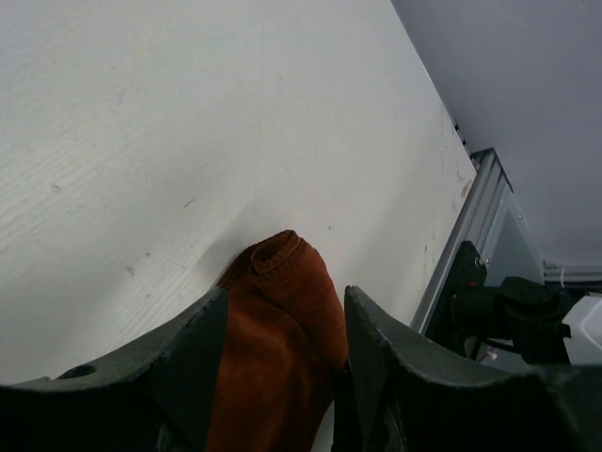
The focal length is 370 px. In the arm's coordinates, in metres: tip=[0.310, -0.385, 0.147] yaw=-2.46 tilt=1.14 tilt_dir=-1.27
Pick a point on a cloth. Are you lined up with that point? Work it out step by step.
Cloth: at (285, 347)
Where the gripper would land if it went straight down: (170, 288)
Offset right in the picture ≈ 0.087 m
Offset up in the picture ≈ -0.046 m
Picture right, in the arm's axes = (cos(yaw), sin(yaw)) = (cos(-2.46), sin(-2.46)) = (-0.777, -0.630)
Picture up, in the arm's axes = (-sin(yaw), cos(yaw)) = (0.630, -0.777)
Move = offset right × picture right + offset up × picture up = 0.087 × (-0.777, -0.630) + (-0.046) × (0.630, -0.777) = (-0.097, -0.019) m
New position = tip + move = (0.310, -0.385) + (-0.097, -0.019) = (0.213, -0.404) m
Distance to move = √((-0.097)² + (-0.019)²) = 0.099 m
Lined up (within 0.02 m)? 0.099 ≥ 0.02, so no
